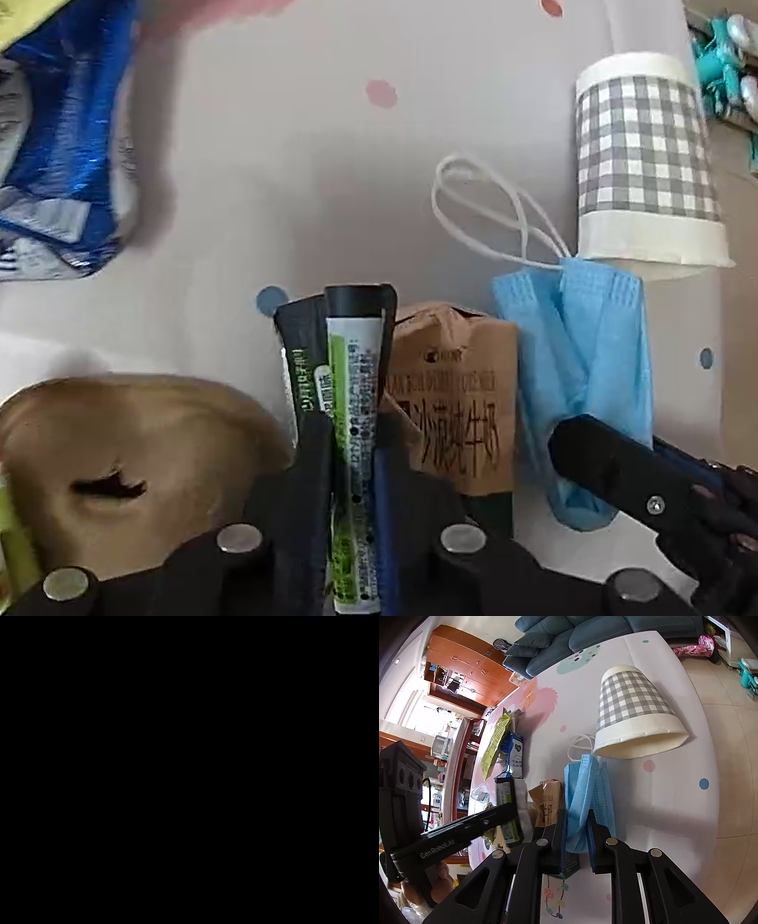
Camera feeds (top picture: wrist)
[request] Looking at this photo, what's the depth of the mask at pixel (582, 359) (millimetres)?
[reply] 167
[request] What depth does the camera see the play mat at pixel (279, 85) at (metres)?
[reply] 0.187
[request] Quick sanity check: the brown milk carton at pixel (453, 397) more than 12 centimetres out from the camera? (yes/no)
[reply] yes
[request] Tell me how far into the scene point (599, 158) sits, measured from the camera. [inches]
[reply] 7.6
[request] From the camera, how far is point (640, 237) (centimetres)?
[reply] 17.7
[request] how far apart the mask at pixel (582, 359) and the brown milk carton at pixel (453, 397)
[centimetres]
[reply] 4.5
